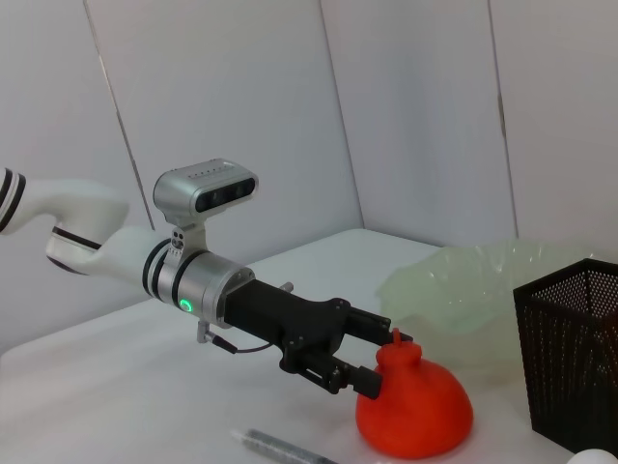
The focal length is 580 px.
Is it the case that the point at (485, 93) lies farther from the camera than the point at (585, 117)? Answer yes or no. Yes.
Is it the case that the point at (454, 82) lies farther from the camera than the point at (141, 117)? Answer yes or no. No.
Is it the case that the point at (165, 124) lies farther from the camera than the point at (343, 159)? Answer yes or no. No.
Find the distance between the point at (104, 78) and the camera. 837 mm.
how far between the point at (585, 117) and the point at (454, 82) 195 mm.
